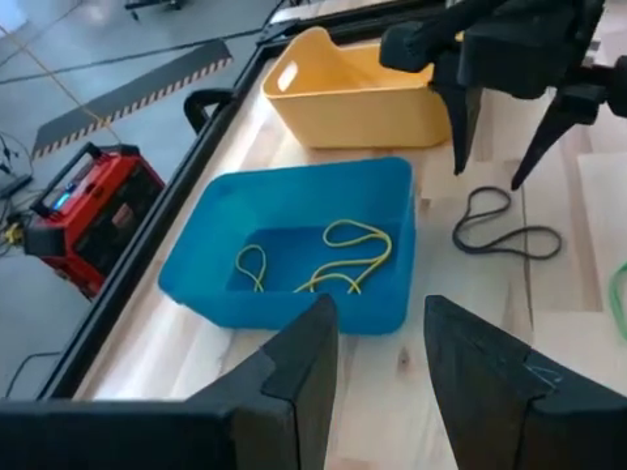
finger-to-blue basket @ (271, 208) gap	0.299m
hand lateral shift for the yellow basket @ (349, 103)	0.006m left
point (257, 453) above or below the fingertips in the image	below
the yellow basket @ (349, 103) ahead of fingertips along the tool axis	0.331m
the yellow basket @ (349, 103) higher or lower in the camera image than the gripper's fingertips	higher
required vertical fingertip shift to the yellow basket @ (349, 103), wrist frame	0.039m up
